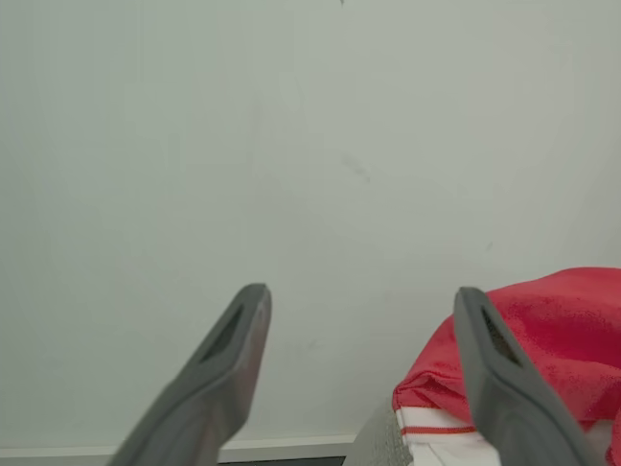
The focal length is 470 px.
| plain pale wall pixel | x=332, y=80 |
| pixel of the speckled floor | no speckled floor in this image |
